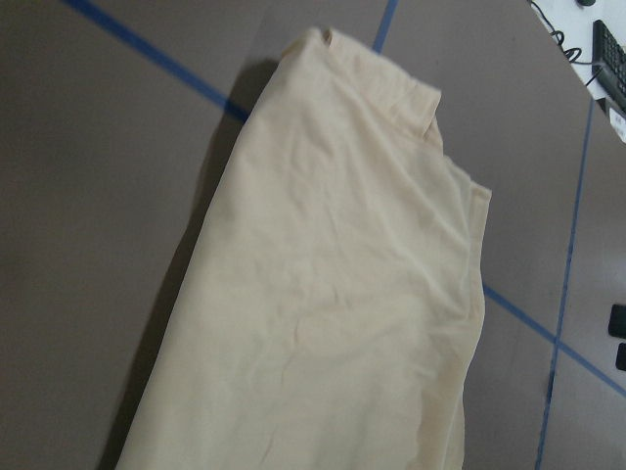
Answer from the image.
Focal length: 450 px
whether the spot at pixel x=61, y=253 is farther from the viewer than the spot at pixel x=180, y=30
No

How far off is the spot at pixel x=556, y=186 from whoever took this picture?
58.6 cm

Is the spot at pixel x=178, y=289 more remote from the camera than the spot at pixel x=494, y=38?
No

Report the depth value at the spot at pixel x=519, y=214.
52.3 cm

What distance separates the spot at pixel x=228, y=346 from the camera?
27.5 cm

Please determine how far apart the spot at pixel x=228, y=346 and the spot at pixel x=61, y=253 are.
10.6 cm

